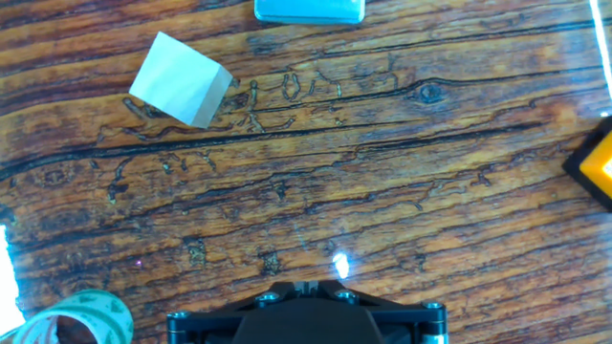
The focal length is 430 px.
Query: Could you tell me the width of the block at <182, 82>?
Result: 0.074 m
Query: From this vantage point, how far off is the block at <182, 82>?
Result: 0.373 m
